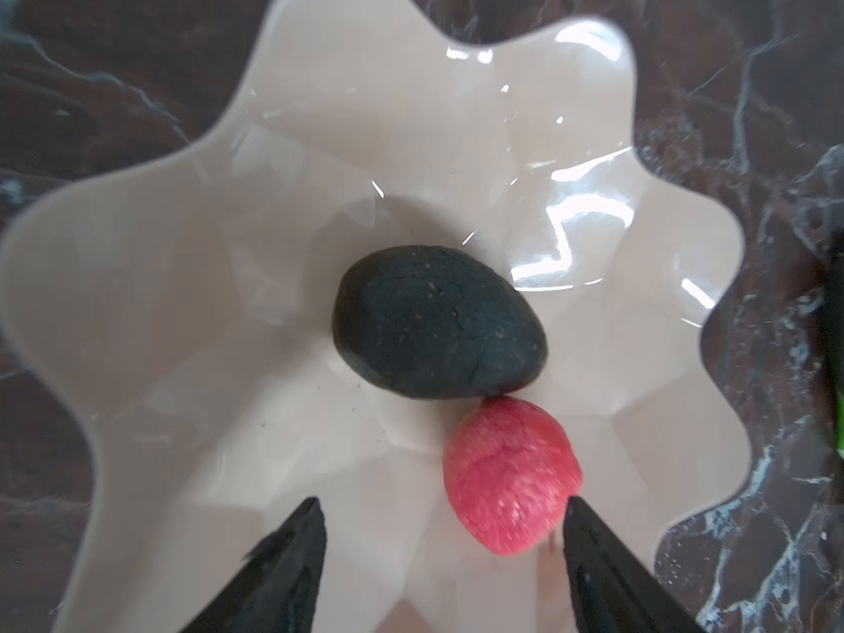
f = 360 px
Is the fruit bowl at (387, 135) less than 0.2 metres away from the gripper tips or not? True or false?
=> true
